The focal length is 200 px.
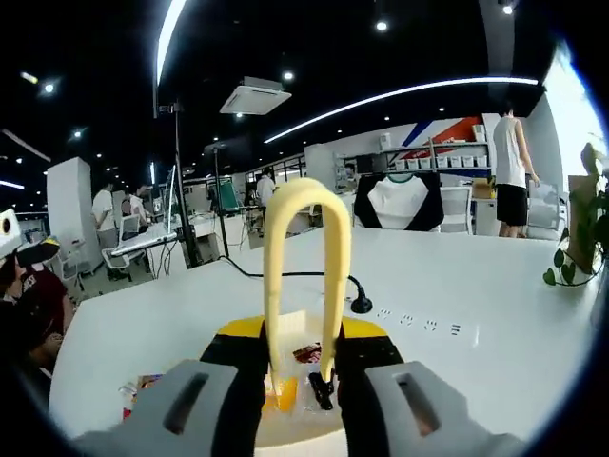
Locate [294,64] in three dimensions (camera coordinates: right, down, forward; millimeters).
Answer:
(-110, -2417, 2237)

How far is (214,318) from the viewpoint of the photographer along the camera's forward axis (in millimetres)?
320

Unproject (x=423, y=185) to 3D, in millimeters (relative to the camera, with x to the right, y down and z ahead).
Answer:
(577, -200, 808)

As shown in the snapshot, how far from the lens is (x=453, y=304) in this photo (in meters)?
0.257

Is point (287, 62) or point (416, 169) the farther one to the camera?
point (416, 169)

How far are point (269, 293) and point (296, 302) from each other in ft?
1.067

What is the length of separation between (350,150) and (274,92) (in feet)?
10.749

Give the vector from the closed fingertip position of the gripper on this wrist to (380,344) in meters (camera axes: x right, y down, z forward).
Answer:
(0.022, -0.005, -0.057)

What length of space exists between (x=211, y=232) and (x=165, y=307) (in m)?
1.770

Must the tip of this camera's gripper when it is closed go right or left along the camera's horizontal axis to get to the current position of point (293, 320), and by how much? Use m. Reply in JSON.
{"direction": "left", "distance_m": 0.024}

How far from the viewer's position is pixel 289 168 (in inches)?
221.58

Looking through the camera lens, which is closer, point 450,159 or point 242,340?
point 242,340

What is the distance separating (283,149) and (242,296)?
18.828ft

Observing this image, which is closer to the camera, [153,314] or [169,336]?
[169,336]

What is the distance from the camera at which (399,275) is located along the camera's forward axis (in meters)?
0.411

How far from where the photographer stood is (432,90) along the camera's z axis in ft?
8.952

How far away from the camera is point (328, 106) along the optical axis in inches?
148.24

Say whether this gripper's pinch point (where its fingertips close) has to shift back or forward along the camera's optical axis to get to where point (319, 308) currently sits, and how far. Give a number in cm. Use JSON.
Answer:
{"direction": "forward", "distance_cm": 20.8}

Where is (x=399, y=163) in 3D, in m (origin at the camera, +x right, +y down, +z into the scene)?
(2.388, -1.578, 4.334)

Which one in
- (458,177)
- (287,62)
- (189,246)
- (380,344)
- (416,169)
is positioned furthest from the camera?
(416,169)

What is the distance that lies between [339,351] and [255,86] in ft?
10.241

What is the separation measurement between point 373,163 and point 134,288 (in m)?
3.776

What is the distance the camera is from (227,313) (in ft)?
1.104

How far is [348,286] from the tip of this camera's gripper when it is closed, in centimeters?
29.6

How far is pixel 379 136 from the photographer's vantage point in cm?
462.8

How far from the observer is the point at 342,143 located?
536.9 cm

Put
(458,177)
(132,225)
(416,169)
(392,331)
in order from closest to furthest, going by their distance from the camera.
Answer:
(392,331) → (132,225) → (458,177) → (416,169)
